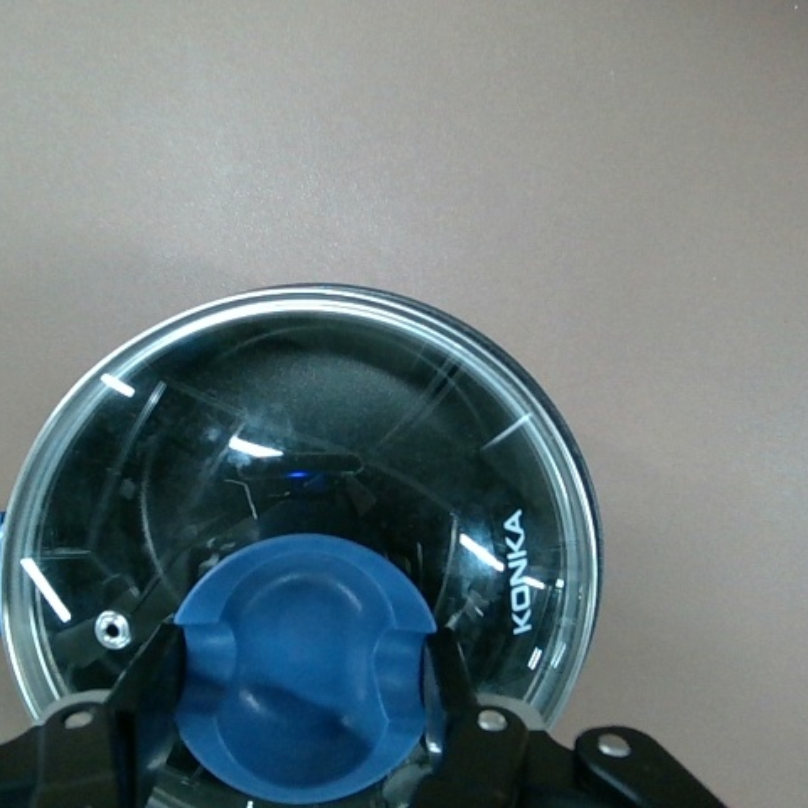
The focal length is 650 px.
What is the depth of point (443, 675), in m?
0.133
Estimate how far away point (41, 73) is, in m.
0.254
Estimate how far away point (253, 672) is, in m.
0.149
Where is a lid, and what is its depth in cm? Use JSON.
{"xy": [345, 413], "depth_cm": 19.7}
